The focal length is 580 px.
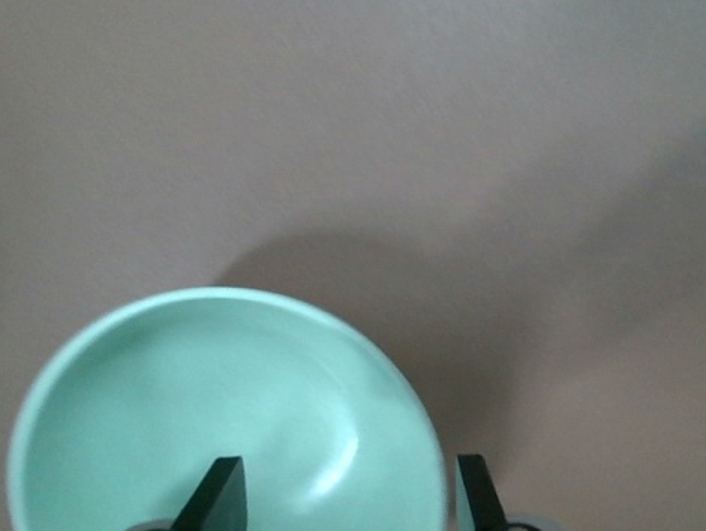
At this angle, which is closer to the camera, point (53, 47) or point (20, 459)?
point (20, 459)

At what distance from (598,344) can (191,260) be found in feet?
0.517

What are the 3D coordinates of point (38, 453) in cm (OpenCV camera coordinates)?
(-9.7, 5.8, 18.4)

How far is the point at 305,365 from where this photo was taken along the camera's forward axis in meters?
0.217

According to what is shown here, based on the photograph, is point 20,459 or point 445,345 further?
point 445,345

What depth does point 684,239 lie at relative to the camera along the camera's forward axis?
0.669 ft

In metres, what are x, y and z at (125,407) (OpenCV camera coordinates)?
(-0.079, 0.049, 0.206)

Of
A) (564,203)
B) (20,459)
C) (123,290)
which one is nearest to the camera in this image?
(20,459)

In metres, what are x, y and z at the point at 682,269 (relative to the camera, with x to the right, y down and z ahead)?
(0.122, 0.001, 0.206)

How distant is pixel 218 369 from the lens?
0.711ft

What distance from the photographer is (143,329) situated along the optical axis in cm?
19.7

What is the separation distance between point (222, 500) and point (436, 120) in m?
0.142

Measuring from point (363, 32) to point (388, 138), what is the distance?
3.8cm

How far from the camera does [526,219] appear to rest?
8.25 inches

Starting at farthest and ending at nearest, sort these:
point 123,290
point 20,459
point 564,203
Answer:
1. point 123,290
2. point 564,203
3. point 20,459

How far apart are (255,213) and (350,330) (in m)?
0.067

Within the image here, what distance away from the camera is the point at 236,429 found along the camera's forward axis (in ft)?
0.732

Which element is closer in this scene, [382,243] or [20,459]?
[20,459]

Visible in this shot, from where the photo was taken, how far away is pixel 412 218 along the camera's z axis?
0.704ft

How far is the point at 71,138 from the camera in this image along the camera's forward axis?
0.738 ft

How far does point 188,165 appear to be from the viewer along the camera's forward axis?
0.220m

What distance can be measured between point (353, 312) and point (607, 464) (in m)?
0.116

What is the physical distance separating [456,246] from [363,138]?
2.06 inches
